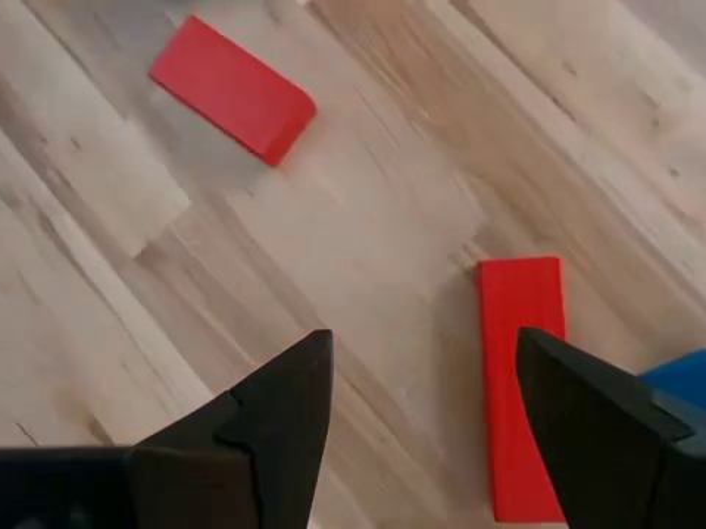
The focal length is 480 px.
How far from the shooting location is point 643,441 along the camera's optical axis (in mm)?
59

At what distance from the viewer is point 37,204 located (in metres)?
0.212

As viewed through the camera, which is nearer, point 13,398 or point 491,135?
point 491,135

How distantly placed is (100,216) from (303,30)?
0.376ft

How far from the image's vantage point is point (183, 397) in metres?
0.193

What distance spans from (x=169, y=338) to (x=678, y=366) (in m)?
0.190

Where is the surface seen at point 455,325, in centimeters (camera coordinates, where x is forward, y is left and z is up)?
(17.6, -3.9, -2.3)

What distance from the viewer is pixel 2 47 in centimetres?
22.2

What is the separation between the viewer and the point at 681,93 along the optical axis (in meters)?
0.169

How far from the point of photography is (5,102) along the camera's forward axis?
0.219m

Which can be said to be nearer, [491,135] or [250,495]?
[250,495]

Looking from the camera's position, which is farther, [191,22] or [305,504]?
[191,22]

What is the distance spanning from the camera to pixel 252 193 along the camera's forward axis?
19.5cm

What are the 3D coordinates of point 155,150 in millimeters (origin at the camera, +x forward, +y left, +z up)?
(204, 82, 47)

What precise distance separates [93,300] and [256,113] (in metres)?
0.103

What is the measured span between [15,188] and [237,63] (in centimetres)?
11.4

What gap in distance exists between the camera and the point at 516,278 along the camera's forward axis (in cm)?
16.0

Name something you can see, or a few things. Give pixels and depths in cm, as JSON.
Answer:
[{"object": "red bar", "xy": [502, 379], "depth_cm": 15.7}]
